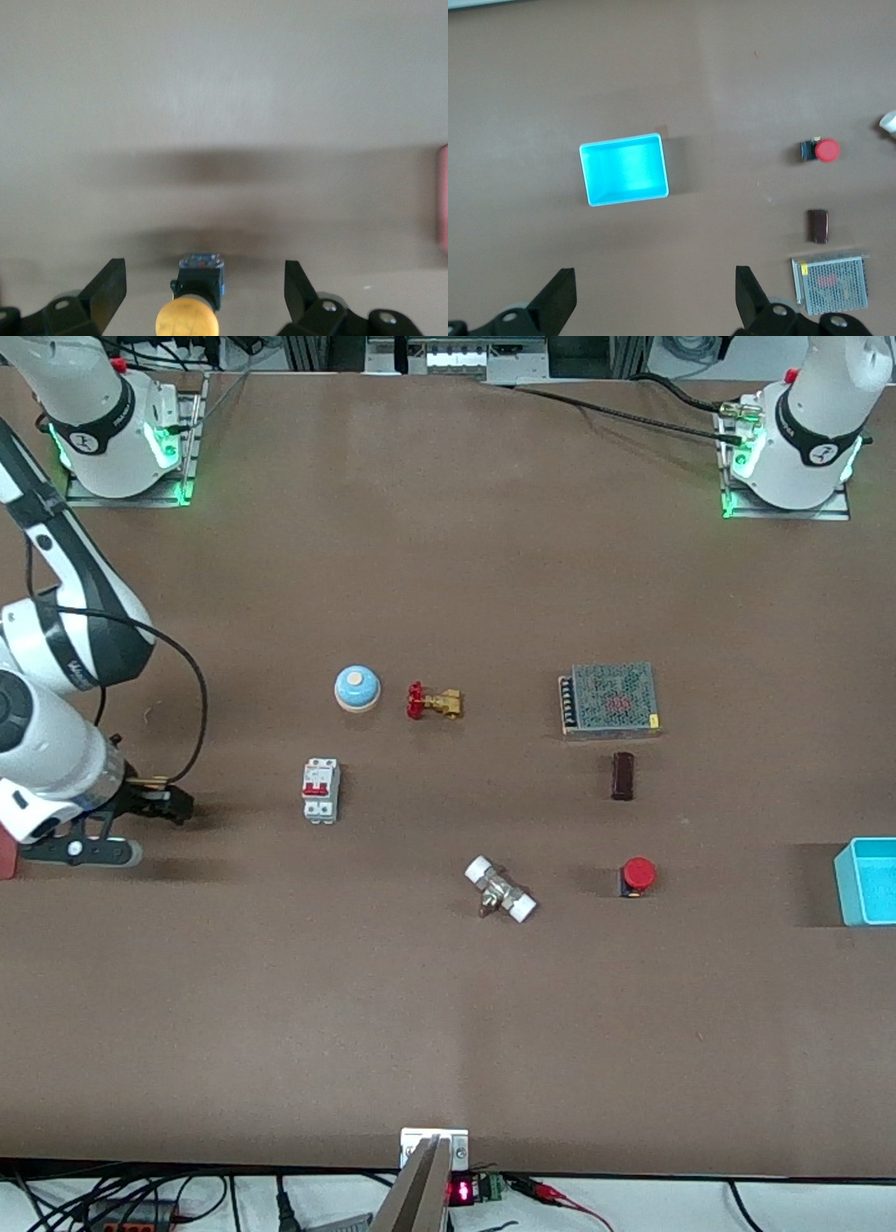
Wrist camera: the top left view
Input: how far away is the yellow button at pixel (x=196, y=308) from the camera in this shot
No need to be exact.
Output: Roughly 16 cm.
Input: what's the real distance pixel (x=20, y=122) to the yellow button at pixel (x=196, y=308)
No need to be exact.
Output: Roughly 20 cm.
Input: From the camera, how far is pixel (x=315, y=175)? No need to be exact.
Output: Roughly 23 cm.
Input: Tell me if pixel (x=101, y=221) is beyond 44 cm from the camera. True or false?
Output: False.
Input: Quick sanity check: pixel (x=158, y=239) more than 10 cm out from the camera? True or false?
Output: True.
